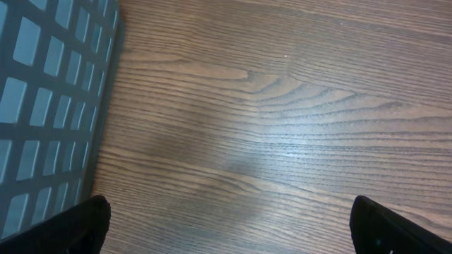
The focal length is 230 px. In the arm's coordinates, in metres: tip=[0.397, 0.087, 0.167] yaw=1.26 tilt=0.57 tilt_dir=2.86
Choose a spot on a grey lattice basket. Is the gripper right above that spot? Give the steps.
Grey lattice basket: pixel (61, 34)
Where the gripper would land: (228, 174)
Error right in the picture ≈ -0.120 m
Error up in the picture ≈ 0.106 m
Picture right, in the arm's axes = (cos(yaw), sin(yaw)) = (cos(1.26), sin(1.26)) = (0.306, 0.952)
Picture up, in the arm's axes = (-sin(yaw), cos(yaw)) = (-0.952, 0.306)
Move = error right × picture right + error up × picture up = -0.120 × (0.306, 0.952) + 0.106 × (-0.952, 0.306) = (-0.138, -0.082) m
Goal = tip + move = (0.397, 0.087) + (-0.138, -0.082) = (0.259, 0.005) m
Length of the move = √((-0.138)² + (-0.082)²) = 0.161 m
Lined up (within 0.02 m)? 0.161 ≥ 0.02, so no
